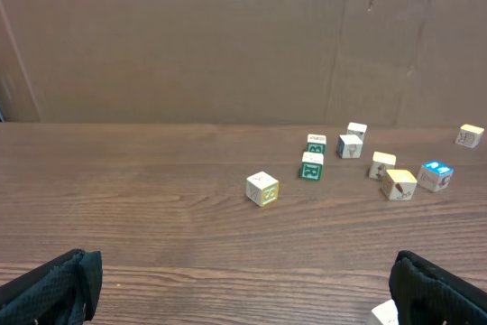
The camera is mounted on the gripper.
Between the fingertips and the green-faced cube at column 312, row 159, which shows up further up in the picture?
the green-faced cube at column 312, row 159

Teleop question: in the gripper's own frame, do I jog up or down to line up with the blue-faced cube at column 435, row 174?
down

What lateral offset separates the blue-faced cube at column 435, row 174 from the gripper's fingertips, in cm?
right: 27 centimeters

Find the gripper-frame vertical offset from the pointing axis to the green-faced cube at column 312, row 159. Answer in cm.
down: 11 centimeters

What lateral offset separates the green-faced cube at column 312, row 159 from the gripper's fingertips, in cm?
right: 11 centimeters

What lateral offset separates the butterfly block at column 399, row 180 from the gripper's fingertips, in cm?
right: 21 centimeters

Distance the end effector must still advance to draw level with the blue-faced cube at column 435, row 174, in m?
0.28 meters

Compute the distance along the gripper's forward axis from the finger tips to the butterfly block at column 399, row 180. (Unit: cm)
26 centimeters

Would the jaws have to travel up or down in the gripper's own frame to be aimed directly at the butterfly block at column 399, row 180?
down

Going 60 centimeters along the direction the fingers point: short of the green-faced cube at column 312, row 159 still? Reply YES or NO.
NO

